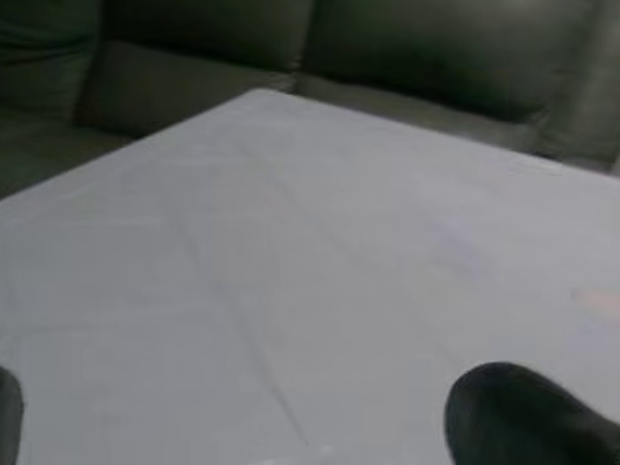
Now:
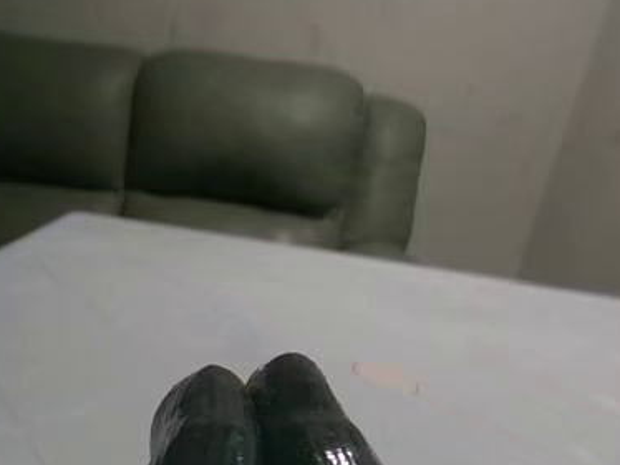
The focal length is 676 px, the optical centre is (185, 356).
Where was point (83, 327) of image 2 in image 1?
[278, 212]
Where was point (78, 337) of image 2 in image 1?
[274, 222]
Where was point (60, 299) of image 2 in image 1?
[251, 180]
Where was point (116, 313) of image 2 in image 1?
[311, 200]
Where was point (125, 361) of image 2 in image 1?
[324, 253]
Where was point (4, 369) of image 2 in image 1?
[201, 245]
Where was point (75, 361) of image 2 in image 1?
[273, 246]
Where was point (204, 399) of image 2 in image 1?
on the gripper
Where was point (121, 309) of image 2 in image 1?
[315, 197]
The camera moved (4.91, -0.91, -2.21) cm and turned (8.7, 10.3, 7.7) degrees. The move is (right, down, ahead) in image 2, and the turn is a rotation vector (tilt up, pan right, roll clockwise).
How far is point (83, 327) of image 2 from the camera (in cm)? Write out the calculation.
Same point in image 1: (278, 212)
Lens distortion: small
Corrected for the turn = (278, 212) rotated by (-8.7, -10.3, -7.7) degrees = (143, 315)
Disparity in x = 143 - 83 = 60 px
Pixels from centre = 143 - 185 = -42 px
Depth = (focal length * move right - pixels from centre * move ahead) / disparity = (676 * 4.91 - (-42) * (-2.21)) / 60 = (3319.16 - 92.82) / 60 = 3226.34 / 60 = 53.8 cm
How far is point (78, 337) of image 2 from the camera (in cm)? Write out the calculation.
Same point in image 1: (274, 222)
Lens distortion: small
Corrected for the turn = (274, 222) rotated by (-8.7, -10.3, -7.7) degrees = (140, 324)
Disparity in x = 140 - 78 = 62 px
Pixels from centre = 140 - 185 = -45 px
Depth = (focal length * move right - pixels from centre * move ahead) / disparity = (676 * 4.91 - (-45) * (-2.21)) / 62 = (3319.16 - 99.45) / 62 = 3219.71 / 62 = 51.9 cm
